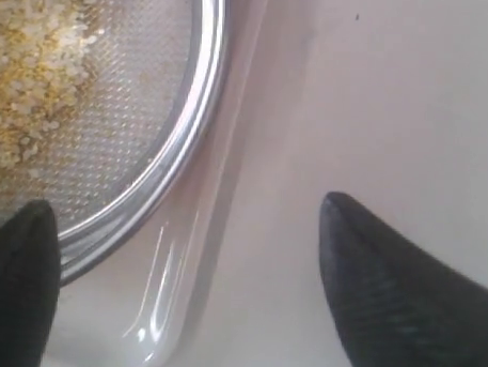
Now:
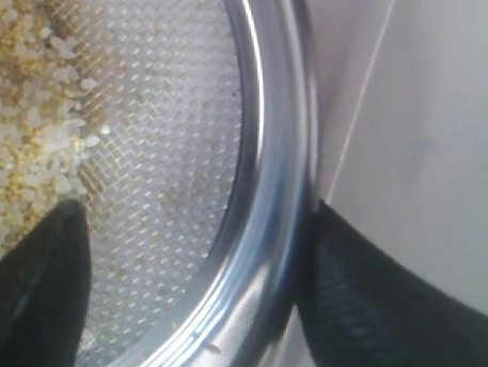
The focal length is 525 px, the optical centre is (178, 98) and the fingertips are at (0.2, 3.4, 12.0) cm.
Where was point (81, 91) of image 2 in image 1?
[84, 6]
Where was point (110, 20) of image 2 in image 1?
out of view
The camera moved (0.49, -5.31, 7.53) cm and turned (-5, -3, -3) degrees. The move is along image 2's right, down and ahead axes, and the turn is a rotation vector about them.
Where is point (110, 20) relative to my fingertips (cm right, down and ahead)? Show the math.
Match in image 1: out of view, so can't triangulate
Depth ≈ 13.8 cm
Right of the camera = (x - centre x) * depth / focal length = (110 - 178) * 13.8 / 525 = -1.8 cm
Down from the camera = (y - centre y) * depth / focal length = (20 - 98) * 13.8 / 525 = -2.1 cm
From the fingertips = (right, down, depth) - fingertips = (-1.8, -2.1, 13.8) - (0.2, 3.4, 12.0) = (-2.0, -5.5, 1.8) cm
Is that point where the fingertips would close? no
